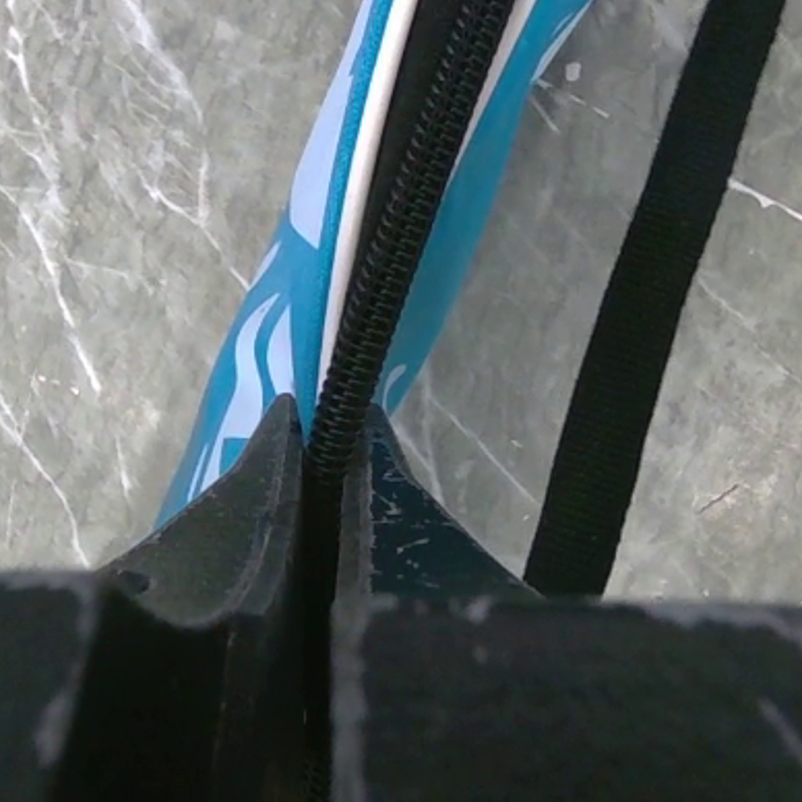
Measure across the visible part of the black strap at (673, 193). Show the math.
Actual span ≈ 2.8 cm
Opposite edges: (645, 184), (717, 207)
Apparent span = sqrt((717 - 645)^2 + (207 - 184)^2) = 76 px
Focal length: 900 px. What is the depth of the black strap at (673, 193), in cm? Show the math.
Depth = focal length * actual span / apparent span = 900 * 2.8 / 76 = 33.2 cm
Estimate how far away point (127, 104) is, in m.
0.362
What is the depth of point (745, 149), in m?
0.324
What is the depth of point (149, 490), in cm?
37.6
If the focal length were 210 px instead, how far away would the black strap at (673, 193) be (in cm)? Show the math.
Depth = focal length * actual span / apparent span = 210 * 2.8 / 76 = 7.7 cm
